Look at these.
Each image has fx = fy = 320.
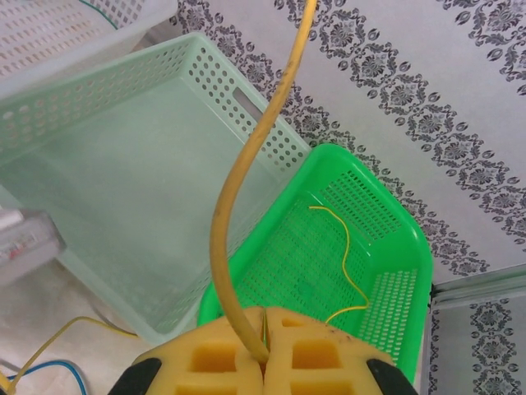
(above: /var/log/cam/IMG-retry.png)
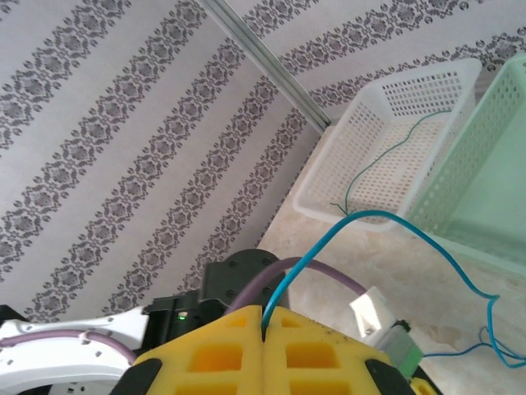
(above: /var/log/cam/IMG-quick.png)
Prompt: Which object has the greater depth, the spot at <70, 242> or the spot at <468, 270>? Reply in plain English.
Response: Between the spot at <468, 270> and the spot at <70, 242>, the one that lies farther from the camera is the spot at <70, 242>.

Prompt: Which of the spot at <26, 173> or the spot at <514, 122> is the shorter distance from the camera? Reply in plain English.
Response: Checking the spot at <26, 173> against the spot at <514, 122>, the one with less depth is the spot at <514, 122>.

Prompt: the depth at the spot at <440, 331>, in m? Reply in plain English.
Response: Seen from the camera, the spot at <440, 331> lies at a depth of 0.437 metres.

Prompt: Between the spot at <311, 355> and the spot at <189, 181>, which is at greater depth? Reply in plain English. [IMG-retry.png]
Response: Comparing the spot at <311, 355> with the spot at <189, 181>, the object at greater depth is the spot at <189, 181>.

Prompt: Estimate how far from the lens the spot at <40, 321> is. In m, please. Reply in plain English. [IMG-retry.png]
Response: The distance from the camera to the spot at <40, 321> is 0.297 metres.

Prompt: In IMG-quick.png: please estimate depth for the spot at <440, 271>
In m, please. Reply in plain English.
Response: The spot at <440, 271> is at a depth of 0.484 metres.

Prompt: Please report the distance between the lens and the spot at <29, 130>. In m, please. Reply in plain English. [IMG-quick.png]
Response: The camera is separated from the spot at <29, 130> by 0.638 metres.

